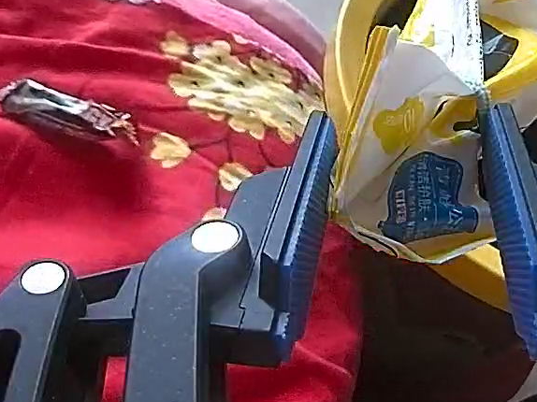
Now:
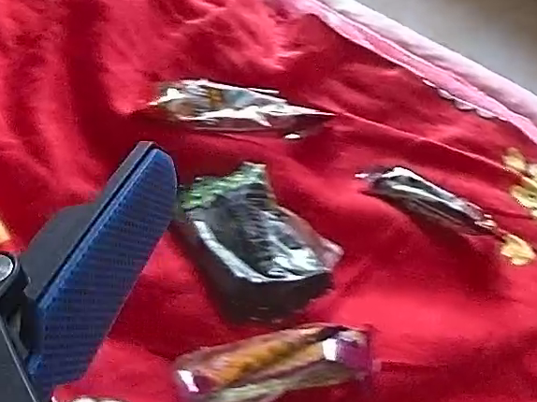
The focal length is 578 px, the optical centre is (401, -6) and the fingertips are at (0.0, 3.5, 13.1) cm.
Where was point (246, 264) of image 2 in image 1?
out of view
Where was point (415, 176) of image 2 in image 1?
[37, 85]
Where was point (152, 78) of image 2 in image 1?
out of view
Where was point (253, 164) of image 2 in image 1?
out of view
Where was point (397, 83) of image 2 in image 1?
out of view
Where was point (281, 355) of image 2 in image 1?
out of view
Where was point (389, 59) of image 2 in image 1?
out of view
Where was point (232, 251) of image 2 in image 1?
out of view
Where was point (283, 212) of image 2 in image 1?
out of view
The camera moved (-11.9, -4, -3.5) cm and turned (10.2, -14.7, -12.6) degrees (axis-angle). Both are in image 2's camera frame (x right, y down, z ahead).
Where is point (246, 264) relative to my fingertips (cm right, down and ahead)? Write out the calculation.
Match in image 1: out of view, so can't triangulate
Estimated depth ≈ 21.0 cm
Right of the camera ≈ -6.3 cm
Down from the camera ≈ 11.0 cm
Offset = (right, down, depth) − fingertips = (-6.3, 11.0, 21.0) − (0.0, 3.5, 13.1) = (-6.3, 7.5, 7.9) cm
Between the fingers? no
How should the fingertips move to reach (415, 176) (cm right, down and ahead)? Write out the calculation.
Match in image 1: (37, 85)
Lens distortion: too large to triangulate
Estimated depth ≈ 27.8 cm
Right of the camera ≈ 0.7 cm
Down from the camera ≈ 9.1 cm
Offset = (right, down, depth) − fingertips = (0.7, 9.1, 27.8) − (0.0, 3.5, 13.1) = (0.7, 5.6, 14.7) cm
Between the fingers? no
